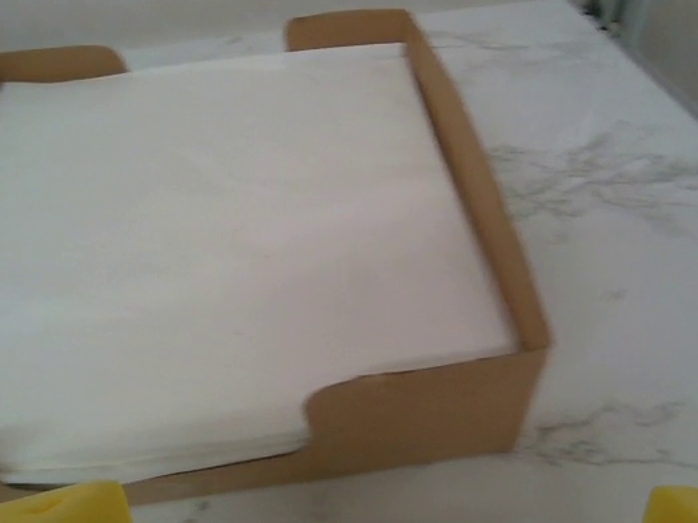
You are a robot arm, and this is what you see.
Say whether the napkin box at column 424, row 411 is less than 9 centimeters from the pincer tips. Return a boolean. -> true
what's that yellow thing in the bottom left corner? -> a gripper fingertip
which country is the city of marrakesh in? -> marrakesh is in morocco.
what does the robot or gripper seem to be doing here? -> it seems to be reaching toward an open box of thin white sheets, maybe to take one out.
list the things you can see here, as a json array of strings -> ["open cardboard box", "stack of white sheets", "white marbled surface", "yellow gripper fingertips"]
